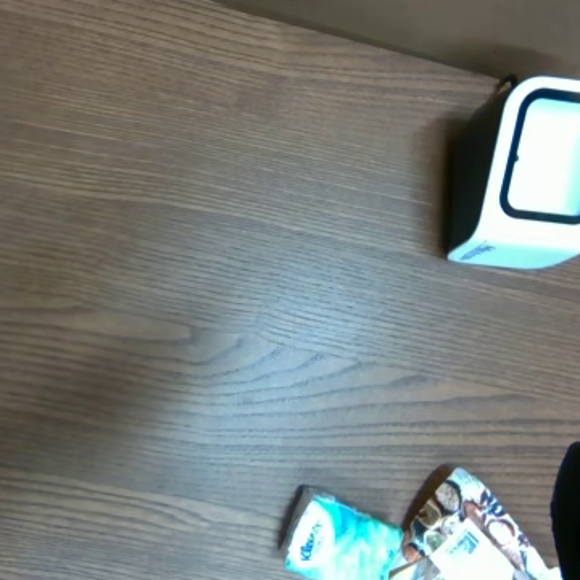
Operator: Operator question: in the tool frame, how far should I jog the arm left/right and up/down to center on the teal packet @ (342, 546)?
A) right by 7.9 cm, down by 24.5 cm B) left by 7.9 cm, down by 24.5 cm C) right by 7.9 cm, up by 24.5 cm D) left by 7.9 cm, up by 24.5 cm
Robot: A
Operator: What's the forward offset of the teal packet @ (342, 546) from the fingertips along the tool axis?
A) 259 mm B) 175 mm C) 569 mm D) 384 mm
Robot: B
